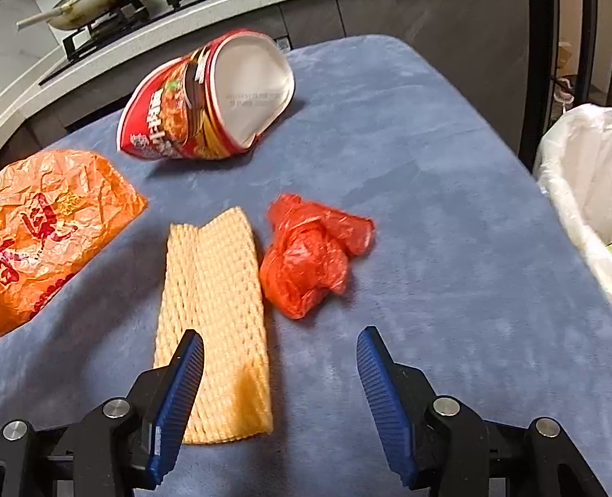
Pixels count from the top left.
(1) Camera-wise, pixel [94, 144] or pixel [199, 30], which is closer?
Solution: pixel [94, 144]
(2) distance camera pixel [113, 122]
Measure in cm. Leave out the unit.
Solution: 44.3
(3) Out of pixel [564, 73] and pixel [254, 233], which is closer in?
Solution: pixel [254, 233]
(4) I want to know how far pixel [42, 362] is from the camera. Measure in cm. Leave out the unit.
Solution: 20.2
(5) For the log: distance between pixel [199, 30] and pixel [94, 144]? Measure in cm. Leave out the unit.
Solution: 38.2
